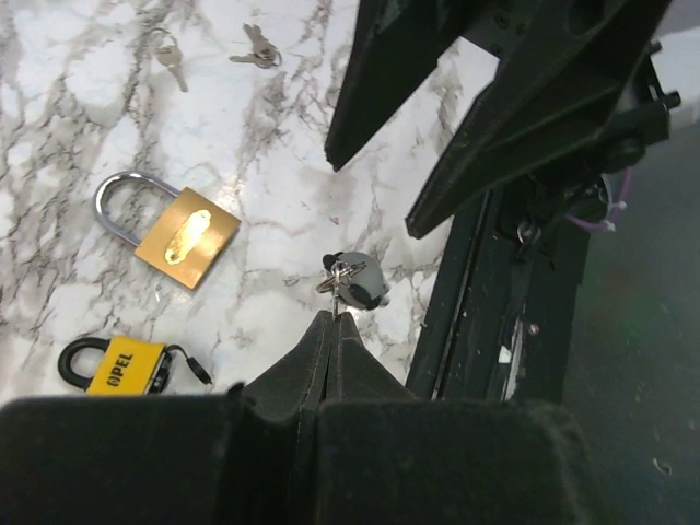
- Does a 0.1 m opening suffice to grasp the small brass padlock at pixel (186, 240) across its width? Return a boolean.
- True
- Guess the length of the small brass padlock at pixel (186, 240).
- About 0.100 m.
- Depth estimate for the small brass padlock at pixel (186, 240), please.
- About 0.321 m.
